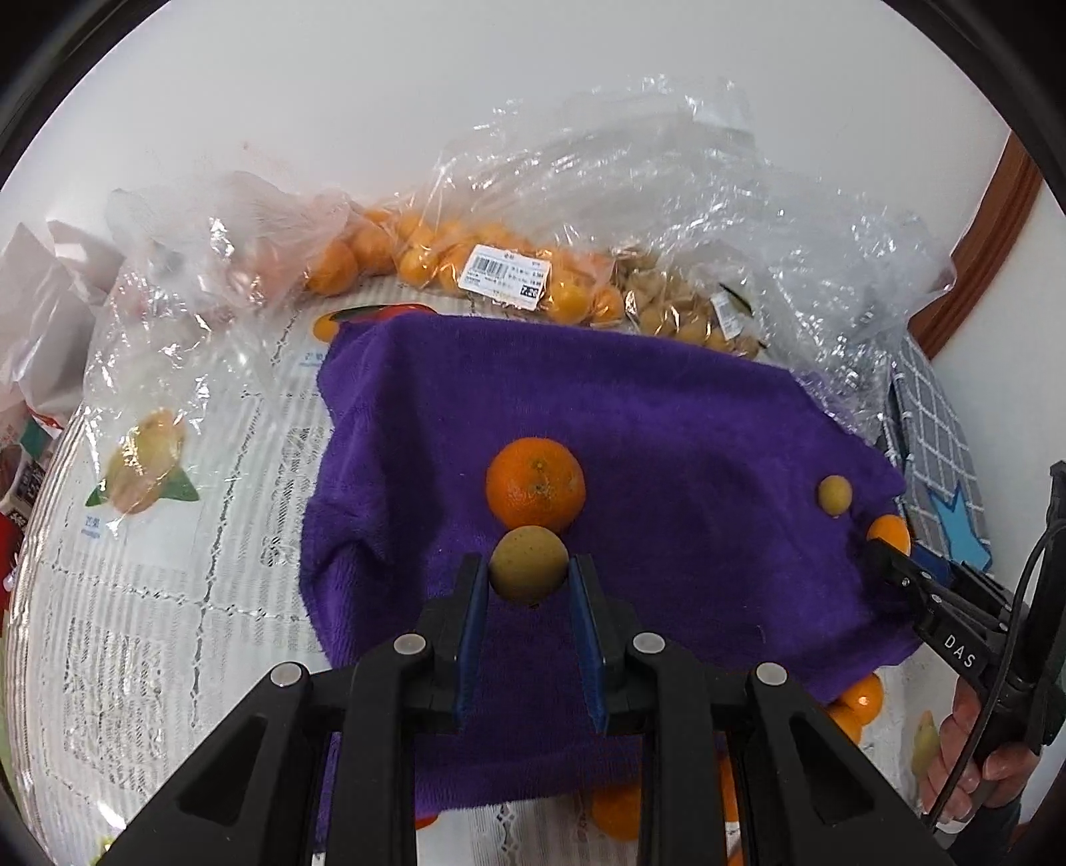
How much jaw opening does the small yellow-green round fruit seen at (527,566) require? Roughly 2.5 cm.
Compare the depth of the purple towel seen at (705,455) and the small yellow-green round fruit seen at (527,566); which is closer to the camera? Pretty sure it's the small yellow-green round fruit.
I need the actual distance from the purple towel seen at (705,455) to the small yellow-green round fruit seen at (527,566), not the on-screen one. I'd say 15.5 cm.
